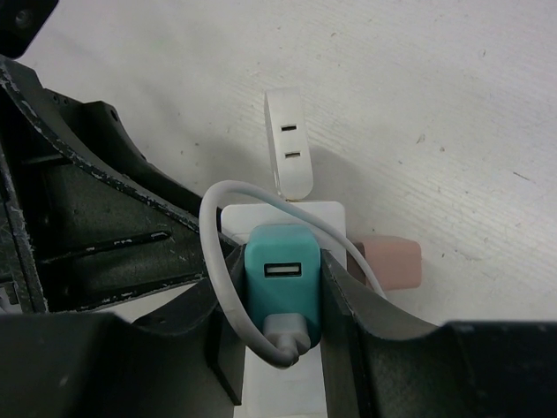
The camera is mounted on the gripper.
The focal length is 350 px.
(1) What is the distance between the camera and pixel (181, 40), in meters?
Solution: ~0.300 m.
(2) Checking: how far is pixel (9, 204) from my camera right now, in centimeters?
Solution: ~12.7 cm.
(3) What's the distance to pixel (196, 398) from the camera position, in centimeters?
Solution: ~7.0 cm.
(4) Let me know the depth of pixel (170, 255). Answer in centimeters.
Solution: ~14.9 cm.
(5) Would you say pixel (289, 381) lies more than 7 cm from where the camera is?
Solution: Yes.
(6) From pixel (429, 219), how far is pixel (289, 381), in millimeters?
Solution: ~131 mm.
